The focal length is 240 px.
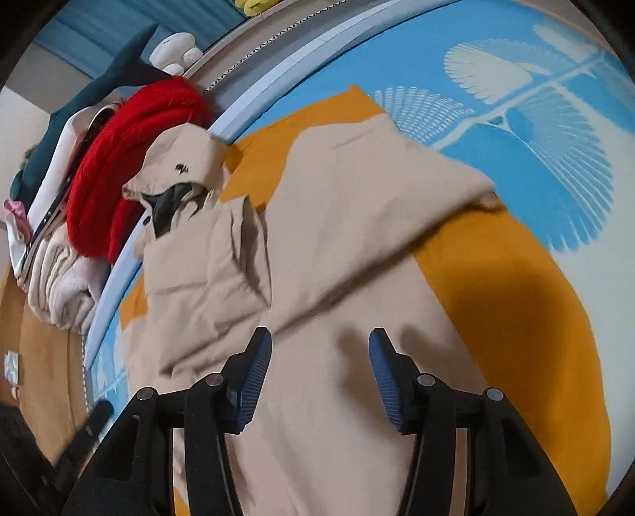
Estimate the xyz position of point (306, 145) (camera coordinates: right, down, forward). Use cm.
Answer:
(-1.0, -11.1, 20.1)

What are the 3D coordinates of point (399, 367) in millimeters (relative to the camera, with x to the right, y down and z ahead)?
(31, 37, 84)

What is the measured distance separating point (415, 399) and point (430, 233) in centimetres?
12.1

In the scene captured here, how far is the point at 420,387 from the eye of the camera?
71 mm

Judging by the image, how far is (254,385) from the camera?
3.34 inches

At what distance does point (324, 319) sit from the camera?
186mm

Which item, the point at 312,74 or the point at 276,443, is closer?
the point at 276,443

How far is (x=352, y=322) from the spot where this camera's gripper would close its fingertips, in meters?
0.05

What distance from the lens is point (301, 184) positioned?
20.3 centimetres

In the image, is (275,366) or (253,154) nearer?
(275,366)

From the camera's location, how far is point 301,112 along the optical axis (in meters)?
0.29

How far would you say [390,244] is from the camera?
152mm

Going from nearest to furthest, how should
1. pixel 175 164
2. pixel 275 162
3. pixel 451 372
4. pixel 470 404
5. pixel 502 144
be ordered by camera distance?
pixel 470 404
pixel 451 372
pixel 502 144
pixel 275 162
pixel 175 164

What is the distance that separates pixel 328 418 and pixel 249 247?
16.1 centimetres

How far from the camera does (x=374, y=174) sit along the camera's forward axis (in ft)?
0.54

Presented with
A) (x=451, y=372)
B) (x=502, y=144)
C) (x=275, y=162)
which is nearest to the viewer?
(x=451, y=372)

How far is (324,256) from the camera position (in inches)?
6.78

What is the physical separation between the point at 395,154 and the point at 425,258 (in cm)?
7.8

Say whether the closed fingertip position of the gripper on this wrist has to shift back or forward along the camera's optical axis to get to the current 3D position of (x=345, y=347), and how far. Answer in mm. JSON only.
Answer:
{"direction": "forward", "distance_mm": 40}

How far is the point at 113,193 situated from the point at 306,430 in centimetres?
67.6

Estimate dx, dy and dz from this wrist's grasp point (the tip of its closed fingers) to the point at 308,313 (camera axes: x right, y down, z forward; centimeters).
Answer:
(-0.8, -0.2, 6.1)

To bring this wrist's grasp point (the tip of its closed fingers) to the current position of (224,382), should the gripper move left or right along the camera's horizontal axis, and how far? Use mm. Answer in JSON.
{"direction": "left", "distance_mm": 33}

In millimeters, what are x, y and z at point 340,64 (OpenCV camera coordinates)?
(41, -369, 325)

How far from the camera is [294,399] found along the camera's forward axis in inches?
6.86

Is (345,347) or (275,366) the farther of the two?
(275,366)

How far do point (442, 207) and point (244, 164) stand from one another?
0.900 ft

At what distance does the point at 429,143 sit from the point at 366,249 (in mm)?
136
